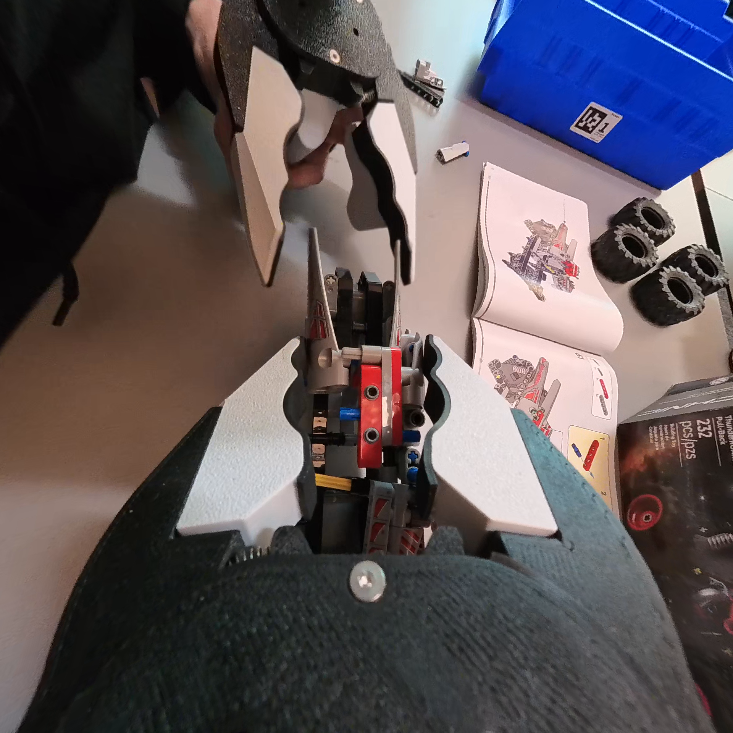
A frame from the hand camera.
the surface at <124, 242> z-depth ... 20.9 cm
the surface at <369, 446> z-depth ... 11.4 cm
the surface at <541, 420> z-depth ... 23.4 cm
